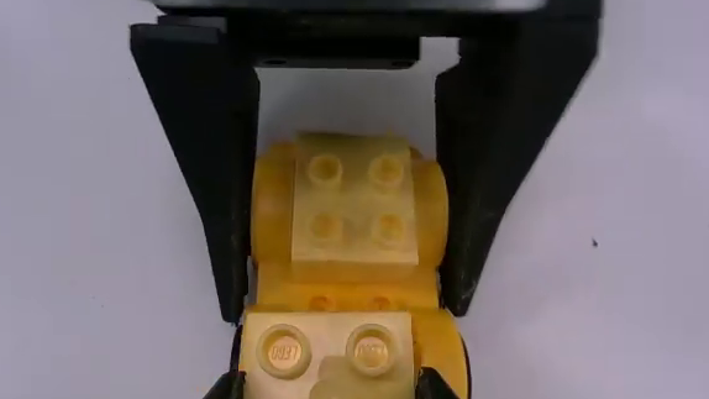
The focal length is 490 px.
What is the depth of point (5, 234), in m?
0.159
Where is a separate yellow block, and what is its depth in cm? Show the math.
Pixel: (353, 210)
Edges: (353, 280), (358, 136)
Span in pixels = sqrt((358 - 353)^2 + (280 - 136)^2) = 144 px
Actual span ≈ 3.9 cm
Distance from the camera = focal length * actual span / span in pixels = 490 * 3.9 / 144 = 13.3 cm
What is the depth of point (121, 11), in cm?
20.1
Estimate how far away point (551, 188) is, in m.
0.177
